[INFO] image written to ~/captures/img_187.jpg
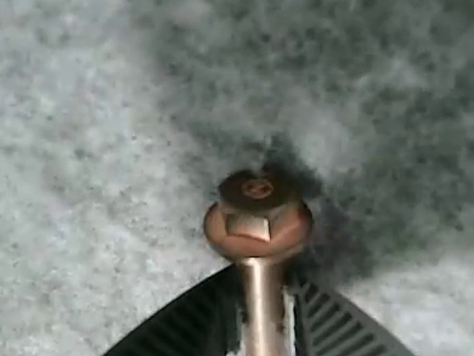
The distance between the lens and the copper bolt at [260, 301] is 11 cm.
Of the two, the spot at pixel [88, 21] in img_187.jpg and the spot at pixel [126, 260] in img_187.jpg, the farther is the spot at pixel [126, 260] in img_187.jpg.
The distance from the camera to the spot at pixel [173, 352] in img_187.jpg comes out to 10 cm.
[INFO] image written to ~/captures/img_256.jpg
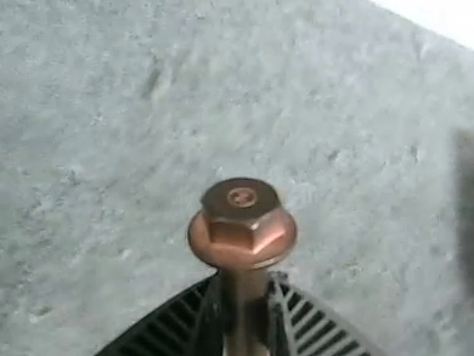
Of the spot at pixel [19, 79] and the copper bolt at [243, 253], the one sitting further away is the spot at pixel [19, 79].
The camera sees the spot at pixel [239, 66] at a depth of 43 cm.
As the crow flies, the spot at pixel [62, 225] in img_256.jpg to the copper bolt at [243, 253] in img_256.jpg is 24 cm.
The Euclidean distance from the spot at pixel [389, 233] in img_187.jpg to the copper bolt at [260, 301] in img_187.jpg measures 3 cm.
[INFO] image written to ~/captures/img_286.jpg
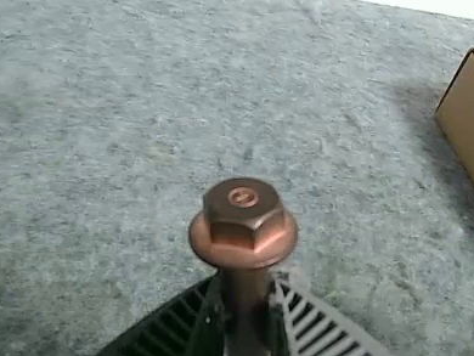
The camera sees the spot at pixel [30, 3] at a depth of 36 cm.
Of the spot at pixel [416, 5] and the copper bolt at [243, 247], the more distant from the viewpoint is the spot at pixel [416, 5].
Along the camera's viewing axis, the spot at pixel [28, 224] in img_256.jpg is 32 cm out.
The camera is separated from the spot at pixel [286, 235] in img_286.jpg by 12 cm.
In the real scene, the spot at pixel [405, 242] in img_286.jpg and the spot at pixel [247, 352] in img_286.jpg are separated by 17 cm, point to point.
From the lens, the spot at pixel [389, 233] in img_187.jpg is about 11 cm away.
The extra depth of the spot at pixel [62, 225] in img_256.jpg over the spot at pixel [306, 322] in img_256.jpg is 22 cm.
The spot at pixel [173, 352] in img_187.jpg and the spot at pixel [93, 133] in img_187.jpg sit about 5 cm from each other.
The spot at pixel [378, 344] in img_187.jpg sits 10 cm from the camera.
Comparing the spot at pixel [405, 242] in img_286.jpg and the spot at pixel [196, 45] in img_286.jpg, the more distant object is the spot at pixel [196, 45] in img_286.jpg.
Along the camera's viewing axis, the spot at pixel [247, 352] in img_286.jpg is 12 cm out.
